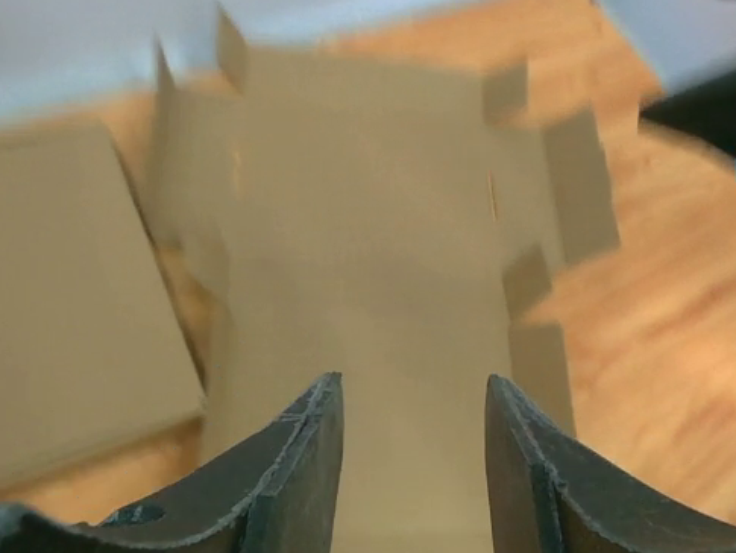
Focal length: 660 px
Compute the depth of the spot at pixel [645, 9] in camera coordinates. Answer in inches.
34.3 in

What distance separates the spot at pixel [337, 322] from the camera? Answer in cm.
58.3 cm

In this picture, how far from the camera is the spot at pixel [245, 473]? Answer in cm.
9.0 cm

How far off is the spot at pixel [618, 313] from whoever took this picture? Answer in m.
0.644 m

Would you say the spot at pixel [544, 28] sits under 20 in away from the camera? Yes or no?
no

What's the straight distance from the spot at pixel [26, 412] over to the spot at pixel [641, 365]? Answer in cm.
52.4 cm

